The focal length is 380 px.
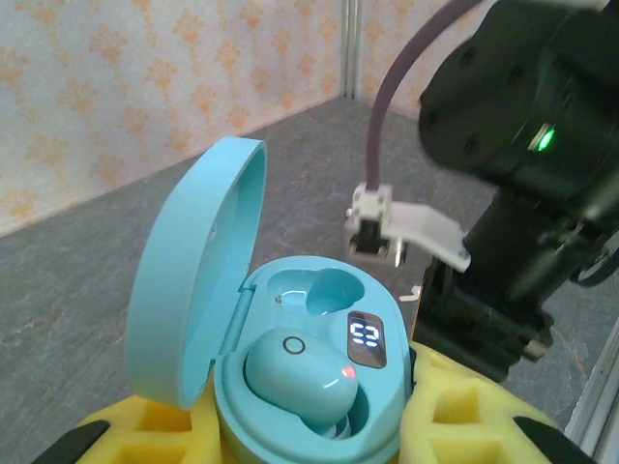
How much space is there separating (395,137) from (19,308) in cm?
69.8

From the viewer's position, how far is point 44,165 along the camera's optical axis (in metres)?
0.592

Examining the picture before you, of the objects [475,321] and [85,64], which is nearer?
[475,321]

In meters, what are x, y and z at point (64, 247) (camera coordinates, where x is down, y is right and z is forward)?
(0.022, -0.352, 0.552)

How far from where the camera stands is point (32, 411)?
1.198ft

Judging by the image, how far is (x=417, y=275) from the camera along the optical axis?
1.604ft

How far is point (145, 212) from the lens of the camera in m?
0.615

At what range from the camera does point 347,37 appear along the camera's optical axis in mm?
917

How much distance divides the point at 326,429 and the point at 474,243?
0.597 ft

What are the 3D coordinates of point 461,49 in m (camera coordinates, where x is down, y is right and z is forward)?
(-0.077, 0.066, 0.159)

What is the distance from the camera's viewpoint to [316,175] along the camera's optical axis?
68.5 cm

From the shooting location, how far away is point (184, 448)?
0.056 metres

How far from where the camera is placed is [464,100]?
0.153m

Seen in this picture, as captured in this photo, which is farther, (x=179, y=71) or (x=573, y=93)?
(x=179, y=71)

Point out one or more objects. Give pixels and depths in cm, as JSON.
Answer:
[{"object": "open teal charging case", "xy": [193, 290], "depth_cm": 5.4}]

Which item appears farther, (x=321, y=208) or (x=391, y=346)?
(x=321, y=208)

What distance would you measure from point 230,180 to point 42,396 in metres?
0.435

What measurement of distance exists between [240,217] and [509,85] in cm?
11.0
